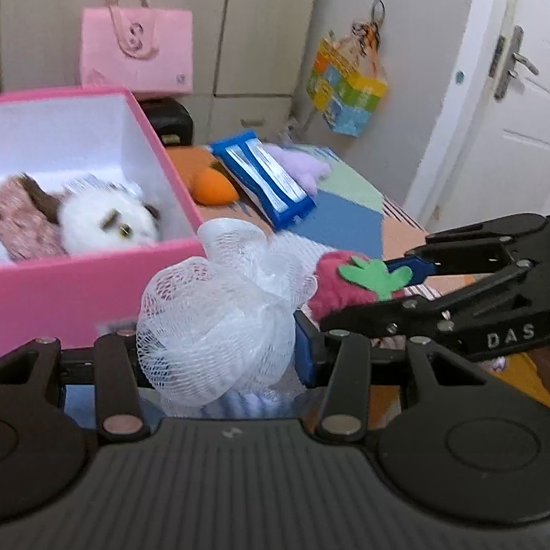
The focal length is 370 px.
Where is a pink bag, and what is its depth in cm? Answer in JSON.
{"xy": [136, 52], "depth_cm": 92.0}
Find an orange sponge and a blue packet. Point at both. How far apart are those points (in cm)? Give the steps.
Orange sponge: at (215, 184), depth: about 41.3 cm
Blue packet: at (265, 176), depth: about 43.0 cm
Gap in the image plane: about 5.8 cm
Depth gap = 43.0 - 41.3 = 1.7 cm
Straight-line distance = sqrt(gap in the image plane^2 + depth gap^2) = sqrt(5.8^2 + 1.7^2) = 6.0 cm
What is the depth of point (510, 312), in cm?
11.1
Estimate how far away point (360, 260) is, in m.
0.19
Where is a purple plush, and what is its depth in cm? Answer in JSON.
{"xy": [298, 166], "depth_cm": 46.5}
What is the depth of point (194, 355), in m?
0.10
